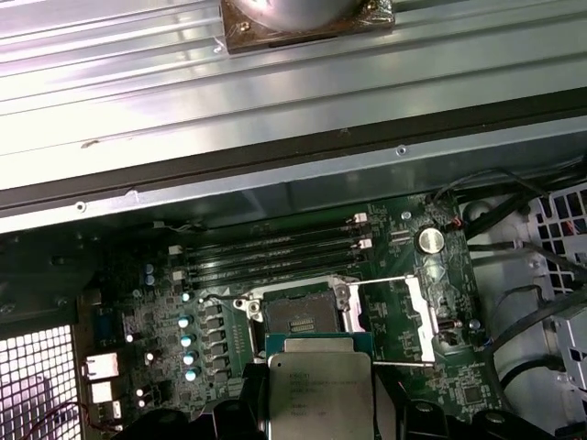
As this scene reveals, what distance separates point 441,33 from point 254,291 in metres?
0.288

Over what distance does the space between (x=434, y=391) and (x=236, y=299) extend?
0.563 feet

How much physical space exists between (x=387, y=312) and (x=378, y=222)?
0.238 ft

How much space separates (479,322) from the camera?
0.933 feet

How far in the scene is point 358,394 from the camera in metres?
0.142

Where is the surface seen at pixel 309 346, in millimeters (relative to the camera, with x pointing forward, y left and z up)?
(150, -7, -50)

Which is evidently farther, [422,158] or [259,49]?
[259,49]

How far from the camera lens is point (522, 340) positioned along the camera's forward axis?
0.965ft

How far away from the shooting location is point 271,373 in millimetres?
144

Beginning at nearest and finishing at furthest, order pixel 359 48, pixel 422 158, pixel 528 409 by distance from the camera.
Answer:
pixel 422 158 → pixel 528 409 → pixel 359 48

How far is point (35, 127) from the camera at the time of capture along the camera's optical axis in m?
0.338

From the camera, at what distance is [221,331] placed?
0.287 metres

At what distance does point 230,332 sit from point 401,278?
14.3 centimetres

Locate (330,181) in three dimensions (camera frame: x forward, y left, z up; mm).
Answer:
(210, -21, 25)

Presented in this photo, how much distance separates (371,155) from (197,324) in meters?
0.209

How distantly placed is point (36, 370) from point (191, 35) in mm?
306

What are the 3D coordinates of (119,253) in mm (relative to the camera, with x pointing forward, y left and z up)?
(300, 145, -24)

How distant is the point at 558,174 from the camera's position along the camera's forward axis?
0.909ft

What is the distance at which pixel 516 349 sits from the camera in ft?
0.963

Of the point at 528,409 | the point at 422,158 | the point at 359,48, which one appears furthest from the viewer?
the point at 359,48

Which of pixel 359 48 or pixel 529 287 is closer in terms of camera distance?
pixel 529 287

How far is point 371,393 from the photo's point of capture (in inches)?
5.56

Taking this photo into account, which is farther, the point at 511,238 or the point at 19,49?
the point at 19,49
